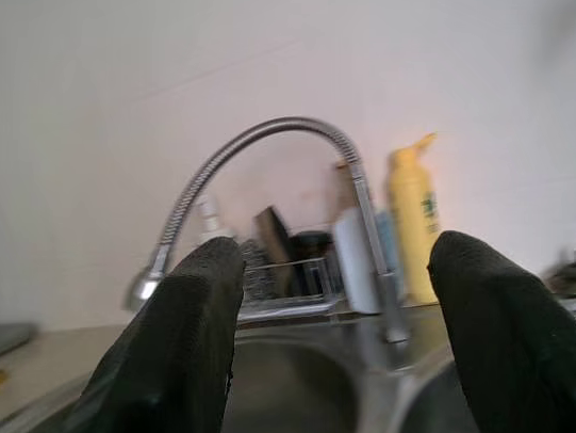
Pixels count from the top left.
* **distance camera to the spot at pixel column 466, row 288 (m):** 0.08
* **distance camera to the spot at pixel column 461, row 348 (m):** 0.08
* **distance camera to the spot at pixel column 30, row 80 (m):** 0.82
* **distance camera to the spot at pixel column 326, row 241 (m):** 0.57
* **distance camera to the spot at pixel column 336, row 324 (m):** 0.56
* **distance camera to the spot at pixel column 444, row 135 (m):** 0.51
